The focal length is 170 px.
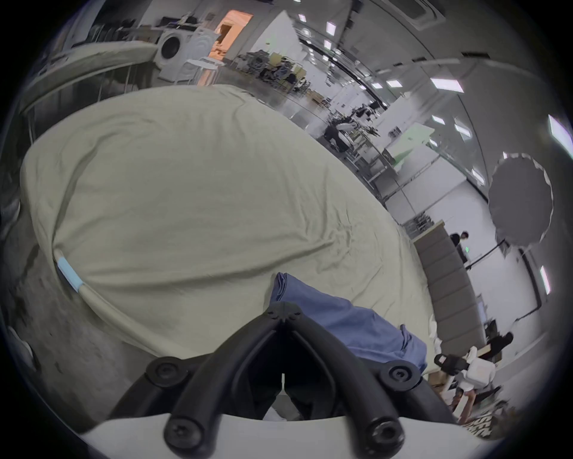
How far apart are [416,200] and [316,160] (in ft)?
10.00

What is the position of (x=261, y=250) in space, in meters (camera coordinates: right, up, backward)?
(-0.041, -0.033, -0.273)

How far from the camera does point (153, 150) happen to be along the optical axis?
0.770ft

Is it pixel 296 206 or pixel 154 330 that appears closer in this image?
pixel 154 330

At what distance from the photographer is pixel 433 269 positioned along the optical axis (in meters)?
1.02

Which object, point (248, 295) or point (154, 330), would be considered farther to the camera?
point (248, 295)

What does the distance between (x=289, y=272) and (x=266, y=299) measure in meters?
0.07

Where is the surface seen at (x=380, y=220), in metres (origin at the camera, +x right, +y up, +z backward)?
(0.524, 0.054, -0.858)

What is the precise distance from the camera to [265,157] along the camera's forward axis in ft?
1.49

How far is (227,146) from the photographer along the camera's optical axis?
38.0 centimetres

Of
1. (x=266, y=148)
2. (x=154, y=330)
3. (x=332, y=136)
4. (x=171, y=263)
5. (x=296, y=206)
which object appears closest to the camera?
(x=154, y=330)

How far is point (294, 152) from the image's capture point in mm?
609

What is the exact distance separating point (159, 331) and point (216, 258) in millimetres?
123

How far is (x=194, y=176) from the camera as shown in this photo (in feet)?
0.88

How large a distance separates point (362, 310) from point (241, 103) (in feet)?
2.96

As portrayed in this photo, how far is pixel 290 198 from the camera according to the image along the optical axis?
0.41m

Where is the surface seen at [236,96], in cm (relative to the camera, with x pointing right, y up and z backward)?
(-25.9, 69.1, -67.0)

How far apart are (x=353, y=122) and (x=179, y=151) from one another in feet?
13.66

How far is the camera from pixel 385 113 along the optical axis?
4333 millimetres

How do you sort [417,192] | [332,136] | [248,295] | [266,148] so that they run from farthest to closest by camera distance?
[332,136] → [417,192] → [266,148] → [248,295]

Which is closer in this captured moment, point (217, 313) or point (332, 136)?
point (217, 313)

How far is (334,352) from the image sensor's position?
0.189 ft

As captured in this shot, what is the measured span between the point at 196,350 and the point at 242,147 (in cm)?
45.4
